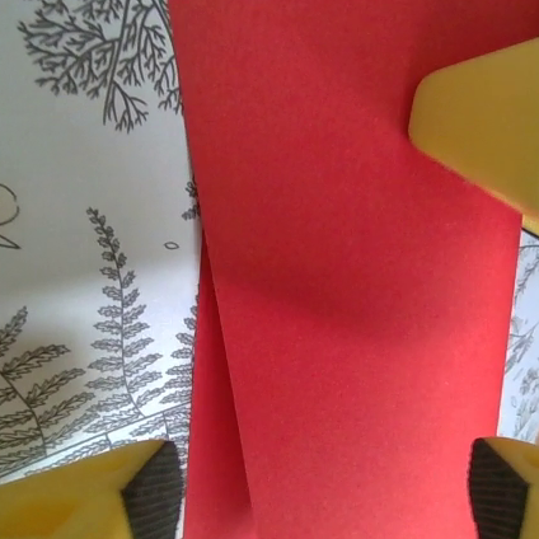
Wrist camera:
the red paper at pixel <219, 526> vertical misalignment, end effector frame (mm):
down 50
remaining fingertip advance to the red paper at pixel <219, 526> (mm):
24
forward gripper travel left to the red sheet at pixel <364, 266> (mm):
51
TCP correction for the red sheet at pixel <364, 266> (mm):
right 11, then up 17
